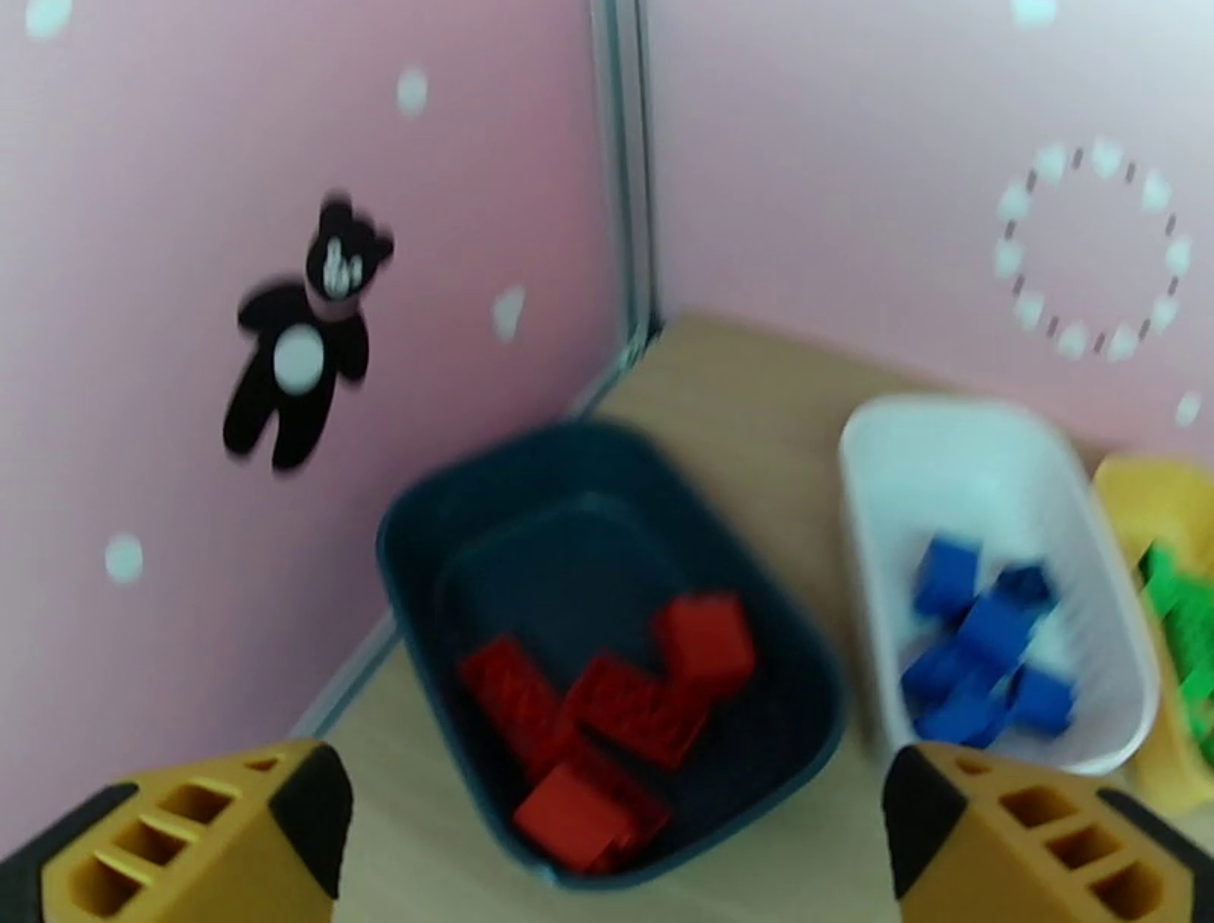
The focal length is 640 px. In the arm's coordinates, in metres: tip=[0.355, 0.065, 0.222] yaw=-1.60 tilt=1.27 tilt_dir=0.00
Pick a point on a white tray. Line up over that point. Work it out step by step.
White tray: pixel (970, 456)
Spot straight below the gripper: (642, 909)
Gap right in the image ~ 0.229 m
Gap up in the image ~ 0.247 m
Image right, in the arm's axes = (cos(yaw), sin(yaw)) = (cos(-1.60), sin(-1.60)) = (-0.029, -1.000)
Image up, in the arm's axes = (-sin(yaw), cos(yaw)) = (1.000, -0.029)
Move = gap right * image right + gap up * image up = 0.229 * (-0.029, -1.000) + 0.247 * (1.000, -0.029) = (0.240, -0.236) m
Goal = tip + move = (0.355, 0.065) + (0.240, -0.236) = (0.595, -0.171) m
Distance to move = sqrt(0.240**2 + (-0.236)**2) = 0.337 m
Already lined up (within 0.02 m)? 0.337 >= 0.02, so no
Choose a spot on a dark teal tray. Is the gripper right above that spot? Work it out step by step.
Dark teal tray: pixel (562, 522)
Spot straight below the gripper: (642, 909)
Gap right in the image ~ -0.045 m
Gap up in the image ~ 0.232 m
Image right, in the arm's axes = (cos(yaw), sin(yaw)) = (cos(-1.60), sin(-1.60)) = (-0.029, -1.000)
Image up, in the arm's axes = (-sin(yaw), cos(yaw)) = (1.000, -0.029)
Move = gap right * image right + gap up * image up = -0.045 * (-0.029, -1.000) + 0.232 * (1.000, -0.029) = (0.233, 0.038) m
Goal = tip + move = (0.355, 0.065) + (0.233, 0.038) = (0.588, 0.103) m
Distance to move = sqrt(0.233**2 + 0.038**2) = 0.236 m
Lined up (within 0.02 m)? 0.236 >= 0.02, so no
